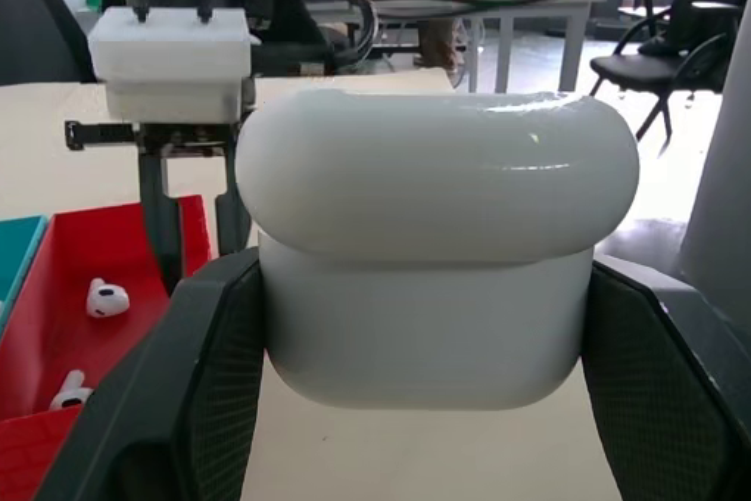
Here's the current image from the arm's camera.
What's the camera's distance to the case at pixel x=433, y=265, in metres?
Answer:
0.080
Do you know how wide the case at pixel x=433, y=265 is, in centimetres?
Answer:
4.9
